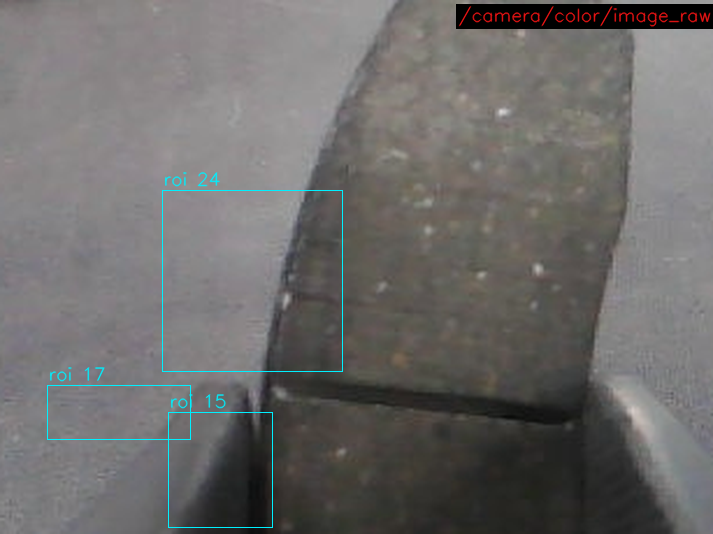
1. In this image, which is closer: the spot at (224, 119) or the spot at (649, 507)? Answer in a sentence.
The spot at (649, 507) is closer to the camera.
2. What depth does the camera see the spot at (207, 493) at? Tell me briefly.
104 millimeters, roughly.
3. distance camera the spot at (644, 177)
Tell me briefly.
Looks like 594 millimeters.
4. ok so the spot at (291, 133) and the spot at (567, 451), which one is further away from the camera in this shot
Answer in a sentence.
The spot at (291, 133) is further away.
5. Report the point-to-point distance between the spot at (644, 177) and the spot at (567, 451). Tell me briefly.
497 millimeters
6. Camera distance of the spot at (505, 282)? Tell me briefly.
Depth: 119 millimeters.
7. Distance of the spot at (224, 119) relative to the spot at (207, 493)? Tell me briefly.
~613 millimeters
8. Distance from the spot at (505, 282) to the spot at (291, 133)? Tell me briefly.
Roughly 568 millimeters in a straight line.
